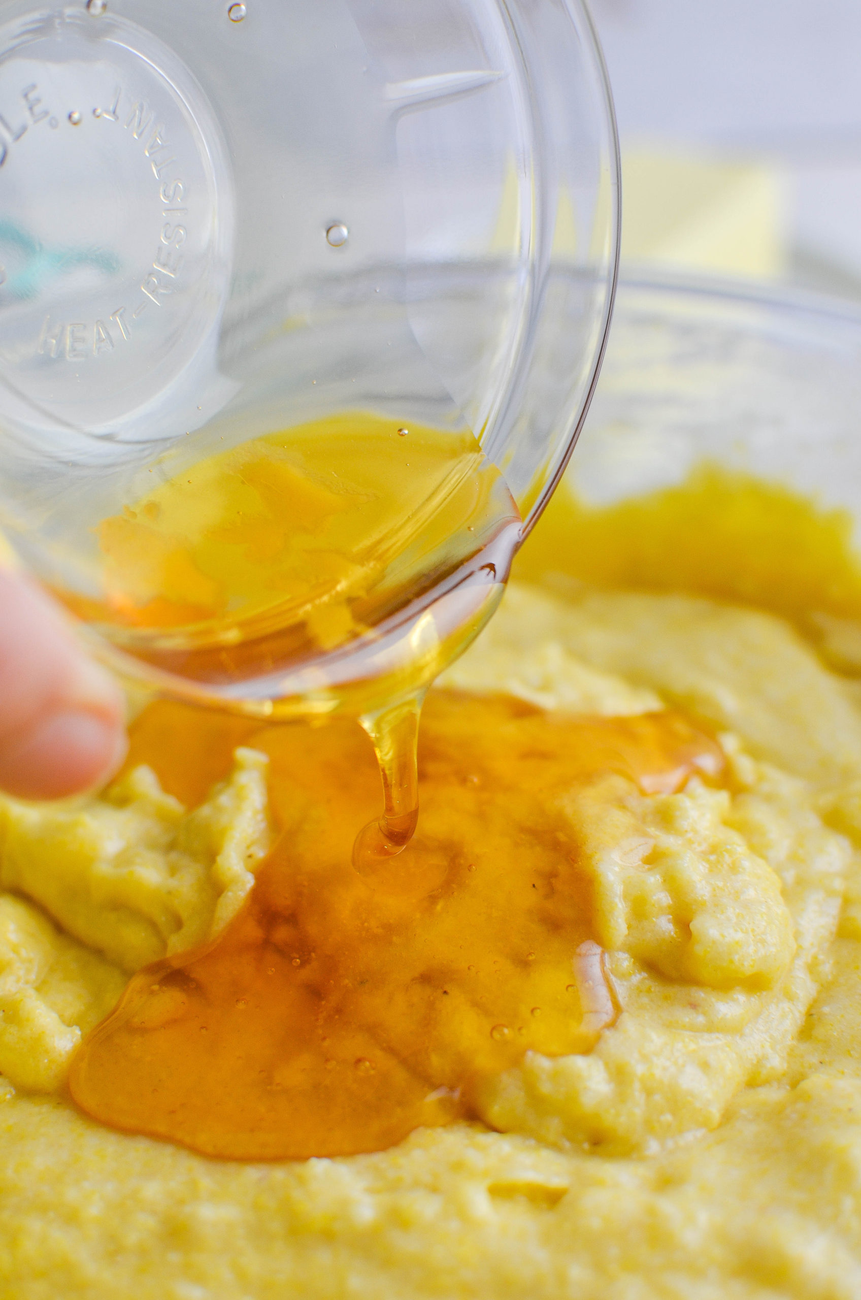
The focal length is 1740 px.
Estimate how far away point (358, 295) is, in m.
0.245
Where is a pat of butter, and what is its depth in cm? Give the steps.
Pixel: (701, 214)
Edge pixels: (622, 191), (783, 235)
Size in the image = √((783 - 622)² + (235 - 191)²) = 167 px
Real size ≈ 3.8 cm
Distance from the camera = focal length · real size / size in the image = 1740 · 3.8 / 167 = 39.6 cm
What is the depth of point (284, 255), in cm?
23.8
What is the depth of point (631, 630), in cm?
31.8
